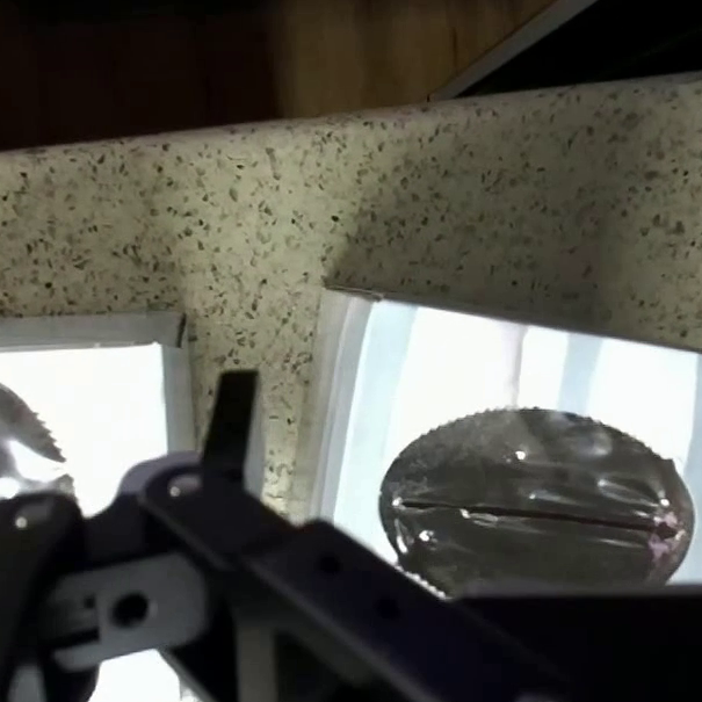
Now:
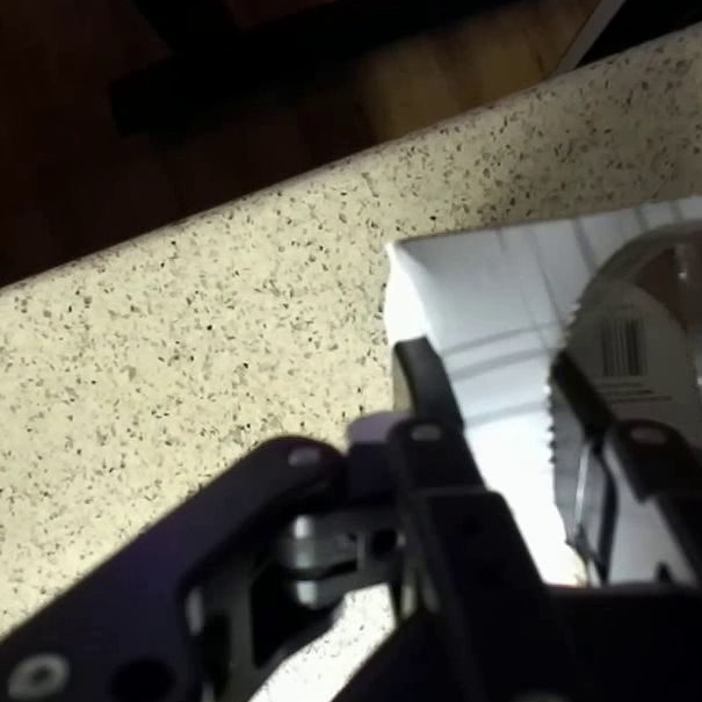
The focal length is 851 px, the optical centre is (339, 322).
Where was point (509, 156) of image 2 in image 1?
[433, 170]
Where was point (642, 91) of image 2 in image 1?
[585, 135]
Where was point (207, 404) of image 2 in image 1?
hidden
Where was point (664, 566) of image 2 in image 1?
on the gripper
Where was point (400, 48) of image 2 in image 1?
out of view
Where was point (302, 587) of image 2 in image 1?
on the gripper
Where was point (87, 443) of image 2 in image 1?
out of view
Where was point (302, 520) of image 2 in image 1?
on the gripper
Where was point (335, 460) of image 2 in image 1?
on the gripper
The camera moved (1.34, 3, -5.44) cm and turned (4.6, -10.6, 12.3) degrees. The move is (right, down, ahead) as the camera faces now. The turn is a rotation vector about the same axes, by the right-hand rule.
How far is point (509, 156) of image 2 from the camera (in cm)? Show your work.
Same point in image 1: (433, 170)
Lens distortion: small
Without the rotation = (433, 170) rotated by (-4.6, 10.6, -12.3) degrees = (566, 201)
Disparity in x = 566 - 509 = 57 px
Pixels from centre = 566 - 339 = 227 px
Depth = (focal length * move right - pixels from centre * move ahead) / disparity = (851 * 1.34 - 227 * (-5.44)) / 57 = (1140.34 - (-1234.88)) / 57 = 2375.22 / 57 = 41.7 cm
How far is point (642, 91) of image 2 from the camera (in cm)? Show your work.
Same point in image 1: (585, 135)
Lens distortion: small
Without the rotation = (585, 135) rotated by (-4.6, 10.6, -12.3) degrees = (718, 127)
Disparity in x = 718 - 642 = 76 px
Pixels from centre = 718 - 339 = 379 px
Depth = (focal length * move right - pixels from centre * move ahead) / disparity = (851 * 1.34 - 379 * (-5.44)) / 76 = (1140.34 - (-2061.76)) / 76 = 3202.1 / 76 = 42.1 cm
